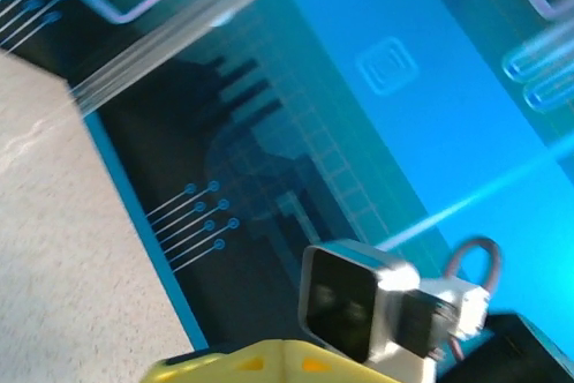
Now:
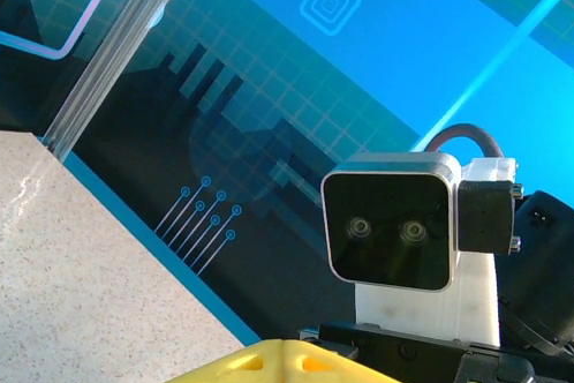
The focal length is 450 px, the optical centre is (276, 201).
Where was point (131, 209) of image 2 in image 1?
[132, 186]
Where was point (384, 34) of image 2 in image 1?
[427, 111]
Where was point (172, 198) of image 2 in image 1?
[175, 190]
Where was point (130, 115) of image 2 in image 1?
[164, 99]
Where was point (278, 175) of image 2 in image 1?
[284, 204]
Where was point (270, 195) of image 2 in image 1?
[270, 220]
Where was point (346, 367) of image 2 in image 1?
on the gripper
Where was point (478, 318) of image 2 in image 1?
moved
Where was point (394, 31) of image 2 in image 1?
[437, 112]
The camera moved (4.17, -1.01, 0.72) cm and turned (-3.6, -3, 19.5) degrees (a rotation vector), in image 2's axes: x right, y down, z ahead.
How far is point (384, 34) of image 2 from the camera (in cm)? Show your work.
Same point in image 1: (427, 111)
Lens distortion: small
Corrected for the turn = (427, 111) rotated by (3.6, 3, -19.5) degrees = (411, 29)
Shift in x = 411 - 384 = 27 px
Pixels from centre = 411 - 276 = 135 px
Depth = (focal length * move right - pixels from centre * move ahead) / shift = (450 * 4.17 - 135 * 0.72) / 27 = (1876.5 - 97.2) / 27 = 1779.3 / 27 = 65.9 cm
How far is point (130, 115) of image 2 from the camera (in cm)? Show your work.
Same point in image 1: (164, 99)
Lens distortion: small
Corrected for the turn = (164, 99) rotated by (3.6, 3, -19.5) degrees = (155, 111)
Shift in x = 155 - 130 = 25 px
Pixels from centre = 155 - 276 = -121 px
Depth = (focal length * move right - pixels from centre * move ahead) / shift = (450 * 4.17 - (-121) * 0.72) / 25 = (1876.5 - (-87.12)) / 25 = 1963.62 / 25 = 78.5 cm
